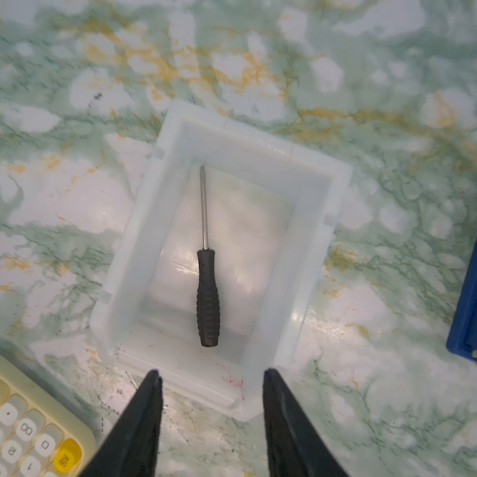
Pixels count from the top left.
forward gap from the gripper tips along the gripper's axis to the bin at (x=316, y=231): 85 millimetres
Wrist-cam up/down from the tool axis toward the bin at (x=316, y=231): Up
the bin at (x=316, y=231) left or right of hand: Right
